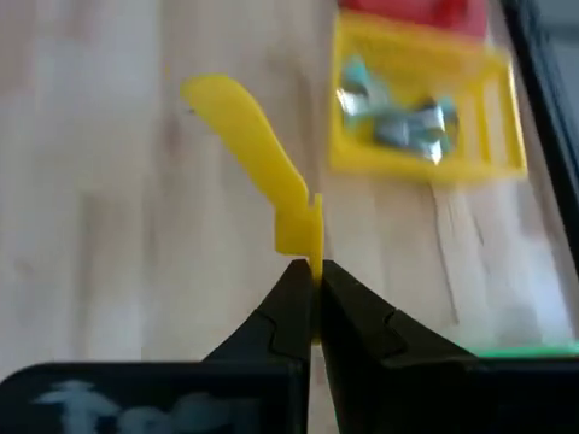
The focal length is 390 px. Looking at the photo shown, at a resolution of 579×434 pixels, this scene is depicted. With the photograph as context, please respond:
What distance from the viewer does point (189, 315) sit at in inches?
10.30

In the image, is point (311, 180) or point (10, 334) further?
point (311, 180)

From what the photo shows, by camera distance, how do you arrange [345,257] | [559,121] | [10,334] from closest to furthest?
[10,334] → [345,257] → [559,121]

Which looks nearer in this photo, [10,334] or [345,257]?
[10,334]

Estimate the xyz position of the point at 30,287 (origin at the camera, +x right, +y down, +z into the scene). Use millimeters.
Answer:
(-164, 45, 244)

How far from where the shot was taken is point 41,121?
273 millimetres

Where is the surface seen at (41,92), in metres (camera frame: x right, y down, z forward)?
(-0.180, -0.090, 0.279)

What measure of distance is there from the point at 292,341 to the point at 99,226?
9.39 inches

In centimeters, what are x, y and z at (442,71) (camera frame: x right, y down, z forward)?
(13.3, -12.7, 34.3)

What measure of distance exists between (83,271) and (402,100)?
28.4 centimetres

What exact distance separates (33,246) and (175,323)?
10.5cm

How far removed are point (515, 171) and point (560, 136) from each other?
0.125 metres

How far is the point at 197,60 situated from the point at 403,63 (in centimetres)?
17.3

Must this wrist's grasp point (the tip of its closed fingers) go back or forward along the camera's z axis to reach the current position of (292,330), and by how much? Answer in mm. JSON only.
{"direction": "back", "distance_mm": 42}

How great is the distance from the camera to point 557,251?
13.43 inches

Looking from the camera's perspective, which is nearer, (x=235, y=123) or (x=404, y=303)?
(x=235, y=123)

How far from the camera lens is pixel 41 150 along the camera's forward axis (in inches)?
10.55

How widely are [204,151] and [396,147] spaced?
0.154 meters

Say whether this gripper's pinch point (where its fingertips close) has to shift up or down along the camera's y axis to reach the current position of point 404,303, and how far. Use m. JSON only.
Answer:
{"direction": "down", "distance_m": 0.047}

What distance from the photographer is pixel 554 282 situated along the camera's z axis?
0.332 m

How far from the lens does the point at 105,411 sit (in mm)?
34

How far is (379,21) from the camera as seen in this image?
0.338 meters

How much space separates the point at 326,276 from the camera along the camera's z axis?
0.309ft

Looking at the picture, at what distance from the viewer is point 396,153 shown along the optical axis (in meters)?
0.321

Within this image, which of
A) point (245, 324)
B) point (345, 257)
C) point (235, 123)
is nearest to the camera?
point (245, 324)

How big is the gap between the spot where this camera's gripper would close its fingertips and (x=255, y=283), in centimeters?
17.3

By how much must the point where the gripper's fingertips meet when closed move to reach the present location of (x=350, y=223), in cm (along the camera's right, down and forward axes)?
(3.8, -1.3, 19.6)
